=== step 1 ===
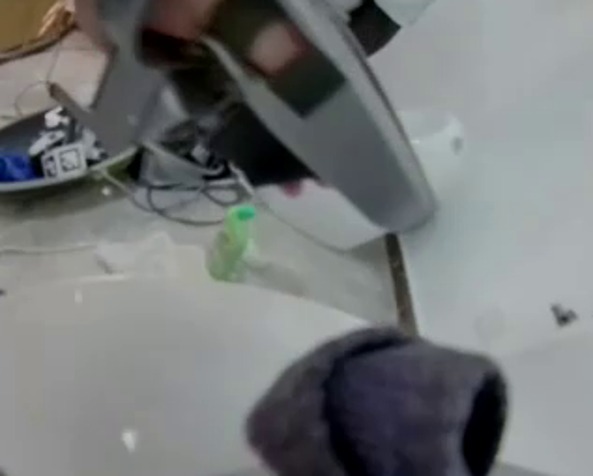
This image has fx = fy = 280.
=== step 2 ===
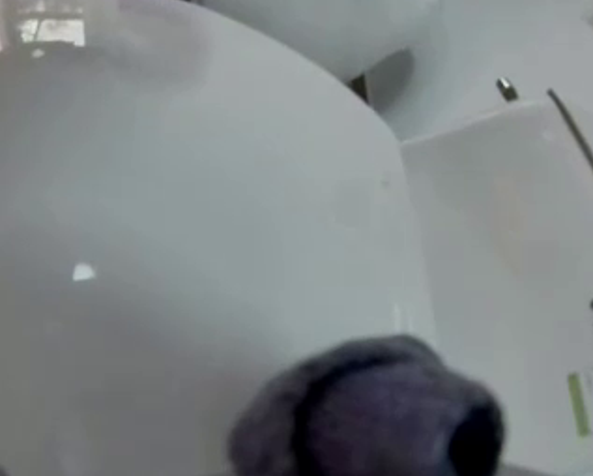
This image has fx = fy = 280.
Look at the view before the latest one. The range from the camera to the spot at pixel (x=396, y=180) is 9.2 cm.
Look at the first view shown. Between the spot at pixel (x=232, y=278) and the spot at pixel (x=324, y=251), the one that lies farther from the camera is the spot at pixel (x=324, y=251).
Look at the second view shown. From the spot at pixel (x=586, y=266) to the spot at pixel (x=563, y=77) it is 66.4 cm.
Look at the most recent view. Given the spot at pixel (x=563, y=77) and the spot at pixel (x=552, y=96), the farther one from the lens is the spot at pixel (x=563, y=77).
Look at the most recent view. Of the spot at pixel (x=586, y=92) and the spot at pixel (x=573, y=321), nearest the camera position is the spot at pixel (x=573, y=321).
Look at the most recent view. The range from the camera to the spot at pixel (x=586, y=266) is 14.9 cm.
